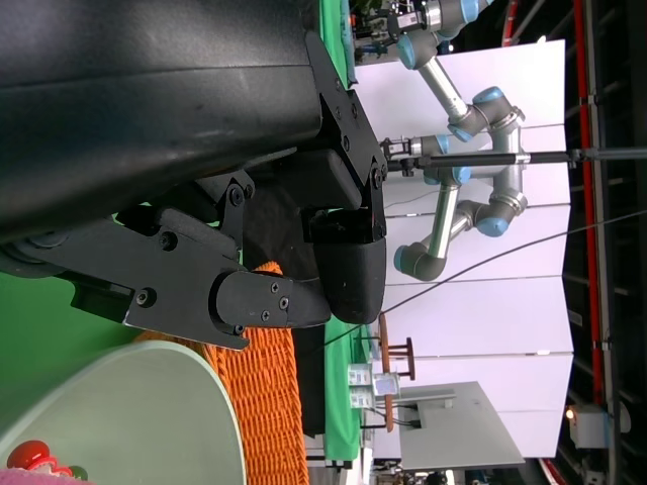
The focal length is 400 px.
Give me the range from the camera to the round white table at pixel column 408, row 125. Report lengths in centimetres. can't see any round white table
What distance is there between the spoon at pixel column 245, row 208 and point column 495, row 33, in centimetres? not in view
